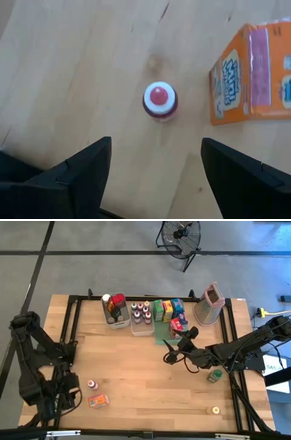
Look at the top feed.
the red cap at (x=158, y=99) forward distance from tips along the tool axis (cm):
6.6
horizontal and vertical TCP correction for the orange box at (x=262, y=69) (cm):
right: 7.6, then up: 3.6
the orange box at (x=262, y=69) depth (cm):
13.5
sideways alignment to the red cap at (x=158, y=99) (cm):
right: 0.8
